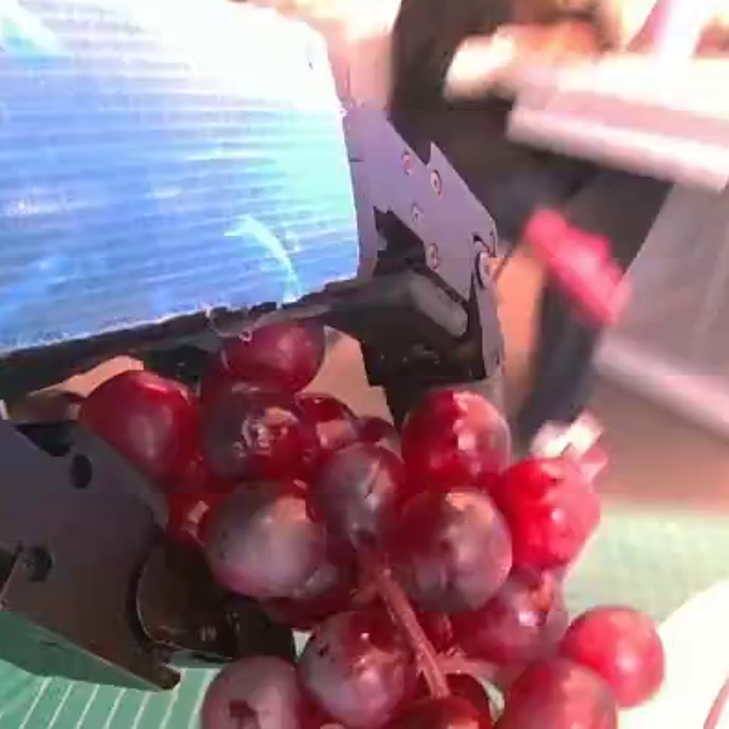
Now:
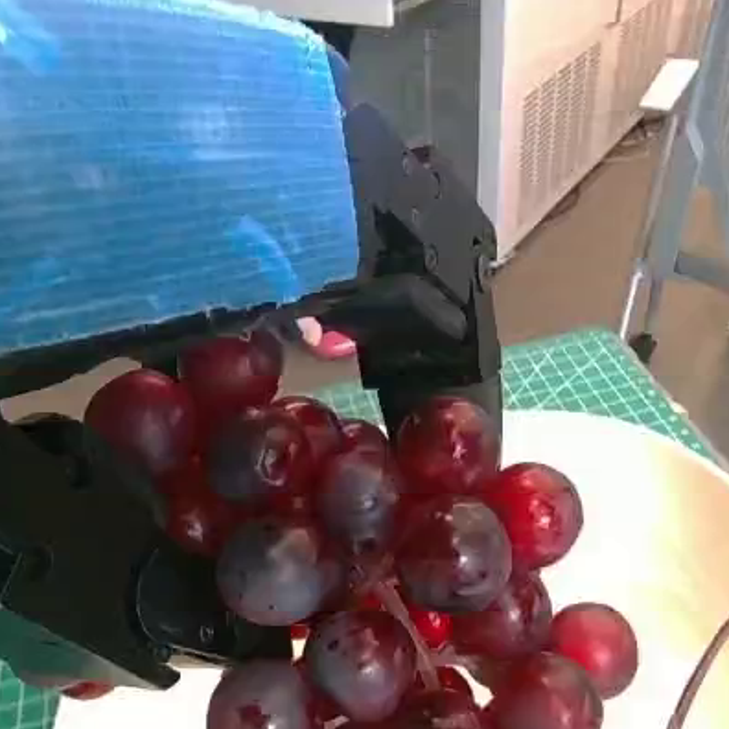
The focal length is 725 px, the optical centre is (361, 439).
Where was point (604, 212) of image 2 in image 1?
out of view
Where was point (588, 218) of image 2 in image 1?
out of view
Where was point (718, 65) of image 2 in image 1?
out of view
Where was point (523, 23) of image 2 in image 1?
out of view
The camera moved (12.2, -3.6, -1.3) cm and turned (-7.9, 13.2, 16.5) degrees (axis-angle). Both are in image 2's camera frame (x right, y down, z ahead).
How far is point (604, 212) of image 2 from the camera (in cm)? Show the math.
Same point in image 1: out of view, so can't triangulate
Estimated depth ≈ 193.7 cm
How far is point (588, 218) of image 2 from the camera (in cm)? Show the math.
Same point in image 1: out of view, so can't triangulate
Estimated depth ≈ 192.7 cm
